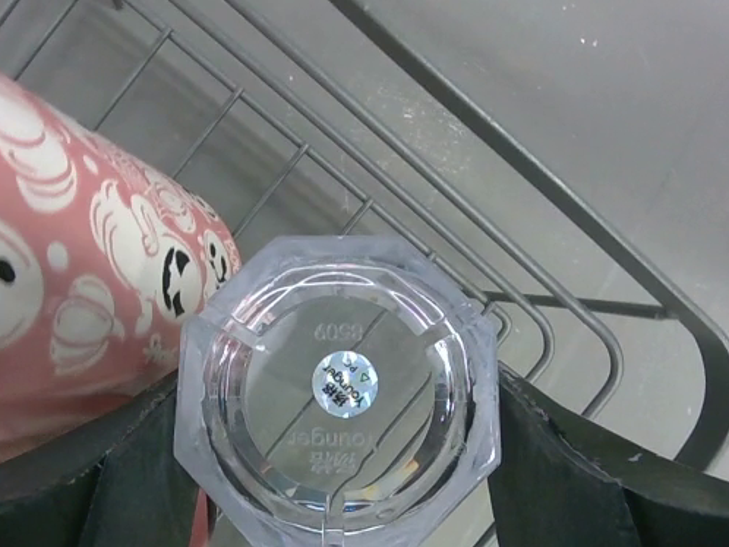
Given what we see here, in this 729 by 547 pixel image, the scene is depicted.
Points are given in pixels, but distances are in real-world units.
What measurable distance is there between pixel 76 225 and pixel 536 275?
165 mm

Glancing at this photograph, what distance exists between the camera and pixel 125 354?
0.117 m

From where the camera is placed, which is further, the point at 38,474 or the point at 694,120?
the point at 694,120

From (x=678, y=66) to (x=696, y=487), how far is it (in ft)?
0.748

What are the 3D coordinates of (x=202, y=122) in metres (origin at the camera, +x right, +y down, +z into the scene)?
(-0.062, -0.058, 0.218)

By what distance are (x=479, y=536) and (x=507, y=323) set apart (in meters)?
0.095

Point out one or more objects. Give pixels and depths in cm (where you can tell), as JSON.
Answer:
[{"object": "dish rack", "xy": [523, 170], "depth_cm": 12.4}, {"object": "clear glass", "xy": [335, 389]}, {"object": "pink mug", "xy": [25, 258], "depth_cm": 8.9}]

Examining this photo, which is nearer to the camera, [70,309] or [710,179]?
[70,309]

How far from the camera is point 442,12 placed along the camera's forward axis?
229 mm

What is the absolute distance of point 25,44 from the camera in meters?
0.207

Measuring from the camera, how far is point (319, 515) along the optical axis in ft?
0.347

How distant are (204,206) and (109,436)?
10.1 centimetres

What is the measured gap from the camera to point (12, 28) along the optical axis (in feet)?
0.676

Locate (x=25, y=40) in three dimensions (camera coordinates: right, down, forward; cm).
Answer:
(-12.4, -8.6, 20.7)

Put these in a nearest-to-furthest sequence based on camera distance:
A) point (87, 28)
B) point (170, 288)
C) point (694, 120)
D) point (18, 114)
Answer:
point (18, 114) → point (170, 288) → point (87, 28) → point (694, 120)

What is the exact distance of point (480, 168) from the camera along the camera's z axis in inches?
9.28

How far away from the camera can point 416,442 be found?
112 mm

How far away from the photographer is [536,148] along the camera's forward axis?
0.239 meters
